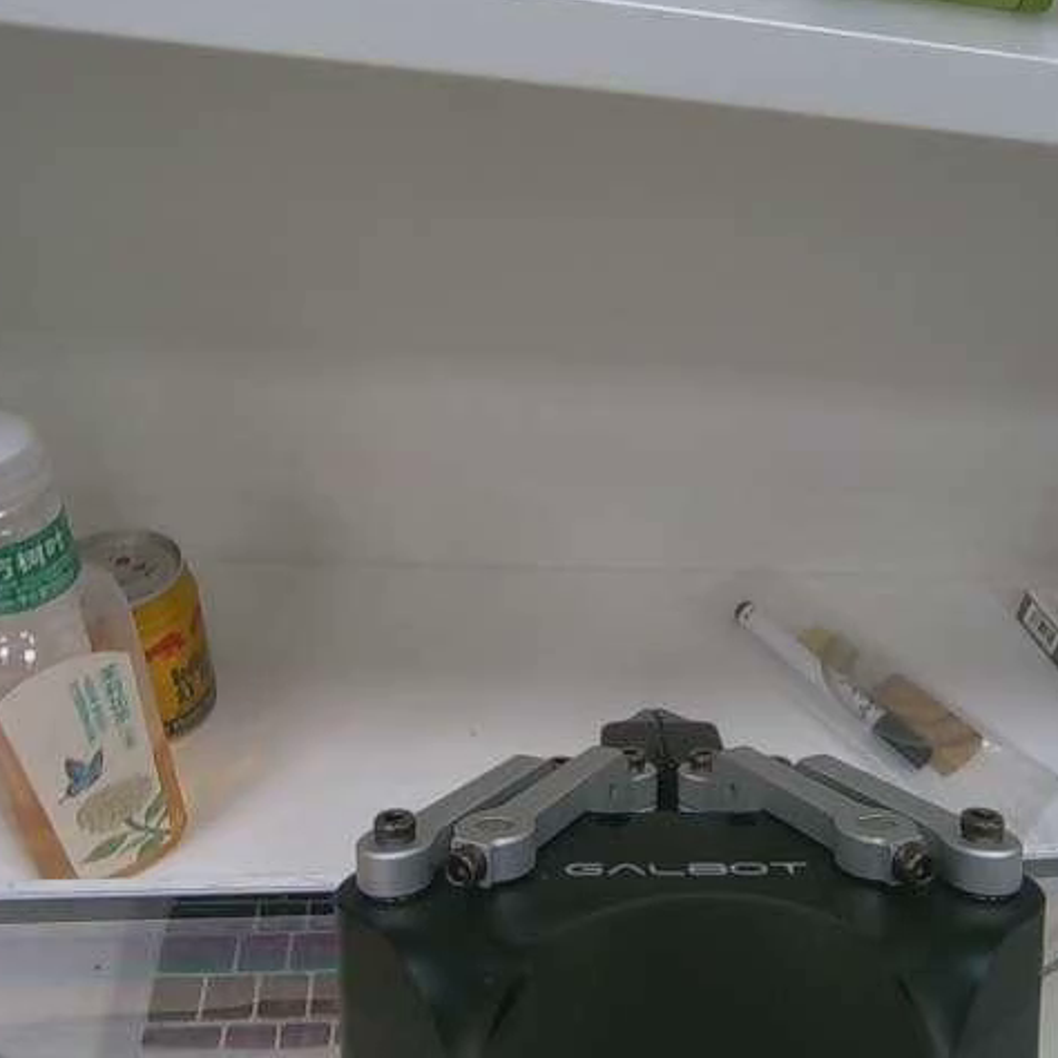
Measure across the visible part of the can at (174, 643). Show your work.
Actual span ~ 9.4 cm
Opposite edges: (121, 530), (206, 710)
Span in the image = sqrt((206 - 121)**2 + (710 - 530)**2) = 199 px
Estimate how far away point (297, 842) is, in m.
0.377
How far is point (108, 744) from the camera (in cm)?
31.6
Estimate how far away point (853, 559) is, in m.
0.573
